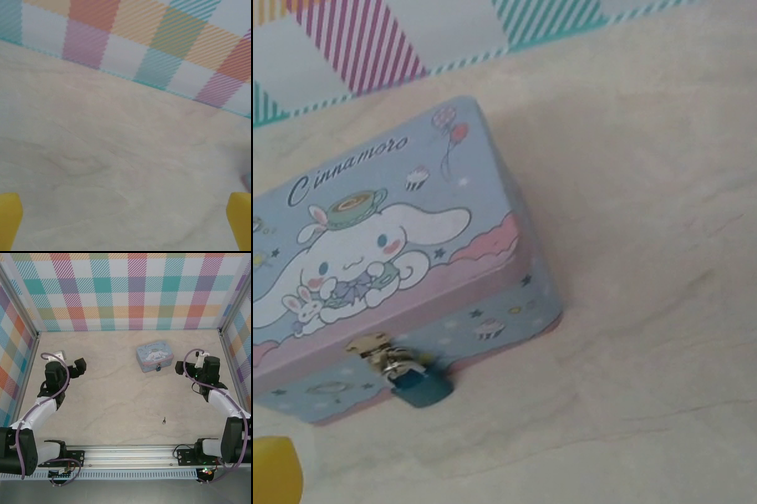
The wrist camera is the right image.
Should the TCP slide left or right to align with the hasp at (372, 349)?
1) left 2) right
1
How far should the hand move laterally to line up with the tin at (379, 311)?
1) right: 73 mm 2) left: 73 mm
2
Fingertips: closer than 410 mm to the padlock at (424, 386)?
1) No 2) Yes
2
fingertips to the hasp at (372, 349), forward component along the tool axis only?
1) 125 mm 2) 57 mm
1
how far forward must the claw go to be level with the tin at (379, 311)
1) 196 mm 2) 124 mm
2
